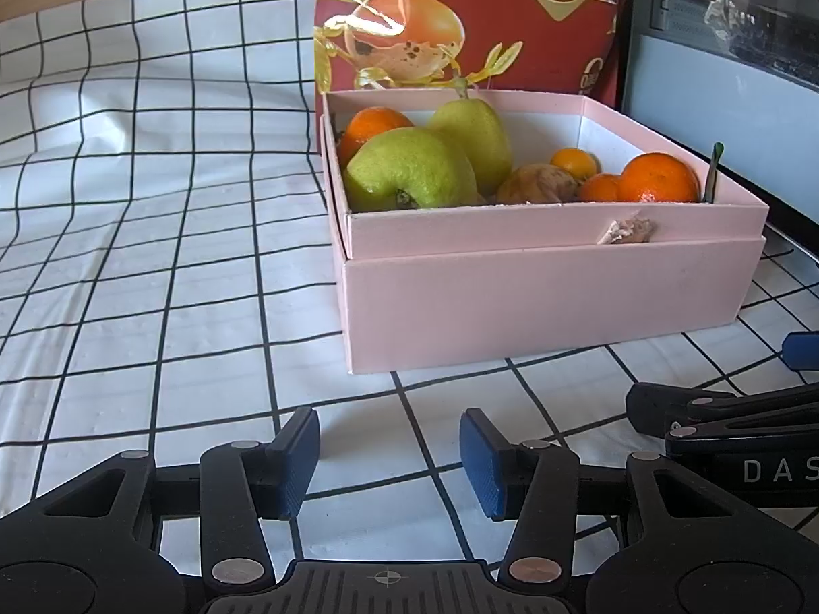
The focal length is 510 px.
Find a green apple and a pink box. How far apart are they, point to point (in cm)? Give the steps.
Green apple: pixel (404, 166), depth ~ 18.1 cm
Pink box: pixel (445, 285), depth ~ 17.3 cm
Difference across the image ~ 4.6 cm
Depth difference = 18.1 - 17.3 = 0.8 cm
Straight-line distance = sqrt(difference across the image**2 + depth difference**2) = sqrt(4.6**2 + 0.8**2) = 4.7 cm
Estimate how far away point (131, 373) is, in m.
0.190
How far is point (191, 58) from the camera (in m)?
0.371
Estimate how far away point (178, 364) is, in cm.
19.6
